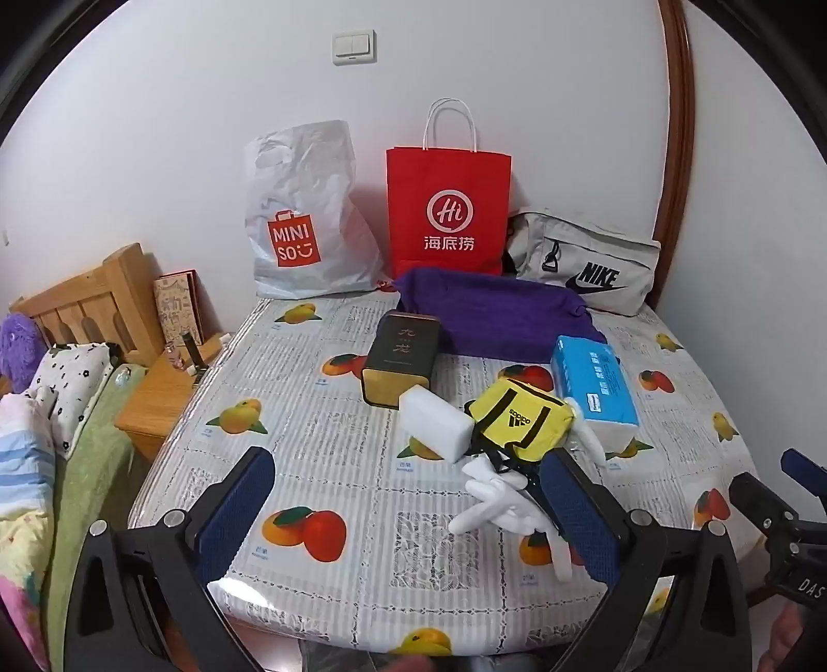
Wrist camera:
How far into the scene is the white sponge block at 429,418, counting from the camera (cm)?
32.1 centimetres
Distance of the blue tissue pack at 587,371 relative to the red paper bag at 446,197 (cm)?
39.0 centimetres
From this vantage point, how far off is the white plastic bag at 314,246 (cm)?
49.9 centimetres
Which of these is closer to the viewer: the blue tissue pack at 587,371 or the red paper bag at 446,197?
The blue tissue pack
